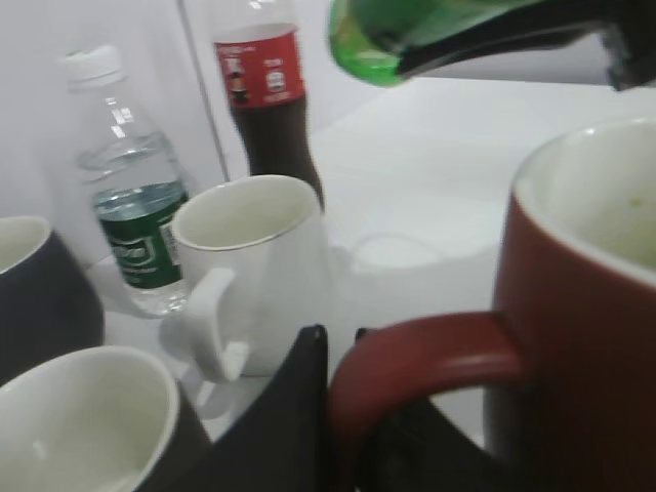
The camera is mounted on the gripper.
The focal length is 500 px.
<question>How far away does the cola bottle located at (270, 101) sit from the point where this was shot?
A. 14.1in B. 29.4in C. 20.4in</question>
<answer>A</answer>
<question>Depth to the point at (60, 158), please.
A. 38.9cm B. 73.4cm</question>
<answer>A</answer>
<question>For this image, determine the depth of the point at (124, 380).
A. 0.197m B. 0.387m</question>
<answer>A</answer>
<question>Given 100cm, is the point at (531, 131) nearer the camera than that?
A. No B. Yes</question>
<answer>B</answer>
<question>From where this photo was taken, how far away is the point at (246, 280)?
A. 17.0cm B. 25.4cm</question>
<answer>B</answer>
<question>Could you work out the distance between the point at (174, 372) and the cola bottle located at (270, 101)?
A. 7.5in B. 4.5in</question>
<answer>A</answer>
